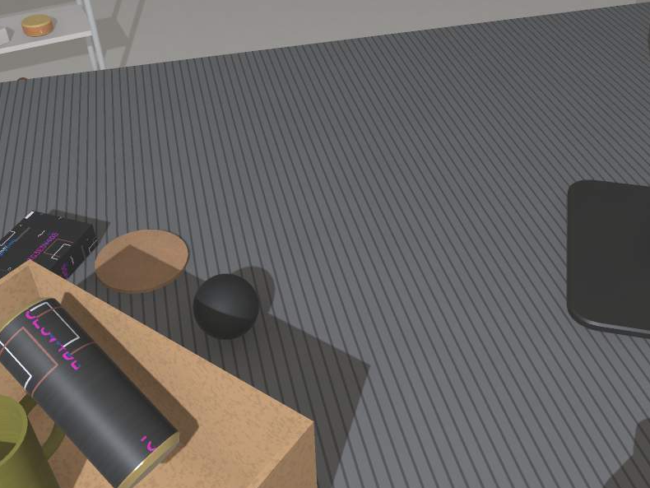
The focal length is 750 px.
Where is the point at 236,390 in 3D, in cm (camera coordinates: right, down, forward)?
(-5.5, 9.1, 46.5)

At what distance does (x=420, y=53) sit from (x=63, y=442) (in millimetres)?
728

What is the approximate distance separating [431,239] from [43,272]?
37.4cm

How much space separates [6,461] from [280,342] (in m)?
0.253

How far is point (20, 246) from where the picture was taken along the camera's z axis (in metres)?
0.711

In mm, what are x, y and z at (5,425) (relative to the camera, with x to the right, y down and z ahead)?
(-219, 124, 511)

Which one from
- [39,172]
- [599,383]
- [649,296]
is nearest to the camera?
[599,383]

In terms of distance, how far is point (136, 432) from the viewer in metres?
0.472

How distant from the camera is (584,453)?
1.830 ft

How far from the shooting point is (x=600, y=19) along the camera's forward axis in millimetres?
1133

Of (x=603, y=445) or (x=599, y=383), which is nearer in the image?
(x=603, y=445)

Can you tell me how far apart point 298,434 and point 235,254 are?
329mm

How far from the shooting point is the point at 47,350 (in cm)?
47.9

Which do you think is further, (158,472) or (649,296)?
(649,296)

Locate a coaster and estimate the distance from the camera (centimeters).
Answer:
(141, 261), 72.8 centimeters

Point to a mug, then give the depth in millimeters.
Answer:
(27,453), 472 millimeters

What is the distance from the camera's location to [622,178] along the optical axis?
2.696 feet

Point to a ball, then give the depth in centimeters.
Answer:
[225,306], 61.5 centimeters

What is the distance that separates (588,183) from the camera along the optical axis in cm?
79.9

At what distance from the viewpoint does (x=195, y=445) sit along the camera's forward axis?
555 millimetres

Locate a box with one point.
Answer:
(45, 244)
